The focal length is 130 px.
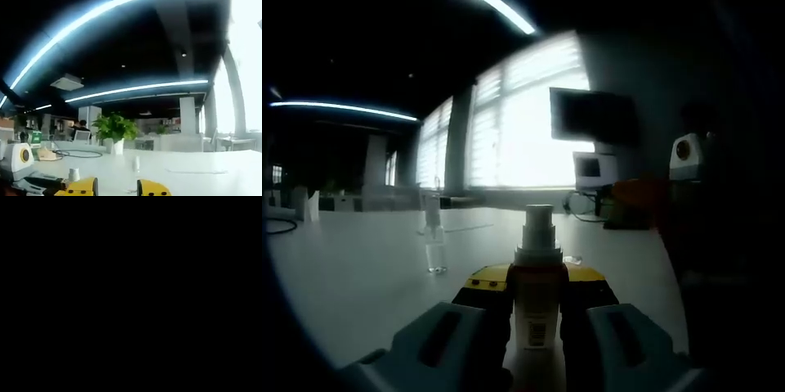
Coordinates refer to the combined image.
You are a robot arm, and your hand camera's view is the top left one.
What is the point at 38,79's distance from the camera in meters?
3.309

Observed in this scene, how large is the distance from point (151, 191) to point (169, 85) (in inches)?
158.58

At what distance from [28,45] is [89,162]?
9.610 feet

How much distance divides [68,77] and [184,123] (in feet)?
13.824

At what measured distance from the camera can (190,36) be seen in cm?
216.9

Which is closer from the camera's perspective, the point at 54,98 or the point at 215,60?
the point at 215,60

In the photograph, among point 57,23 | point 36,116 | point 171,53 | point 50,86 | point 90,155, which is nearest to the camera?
point 90,155

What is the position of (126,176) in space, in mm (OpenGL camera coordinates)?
(-12, -305, -436)

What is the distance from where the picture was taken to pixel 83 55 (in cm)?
273.3

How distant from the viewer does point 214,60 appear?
2739 mm

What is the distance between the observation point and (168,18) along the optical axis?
6.051 feet

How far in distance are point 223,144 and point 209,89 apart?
290.9cm

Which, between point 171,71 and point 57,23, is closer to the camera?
point 57,23

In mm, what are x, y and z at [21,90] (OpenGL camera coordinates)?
(-4158, 502, -3619)

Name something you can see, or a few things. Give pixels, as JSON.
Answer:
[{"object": "white table", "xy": [224, 181]}]

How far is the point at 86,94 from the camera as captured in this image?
176.49 inches

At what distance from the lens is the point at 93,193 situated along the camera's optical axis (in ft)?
0.224

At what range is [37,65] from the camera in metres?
2.727
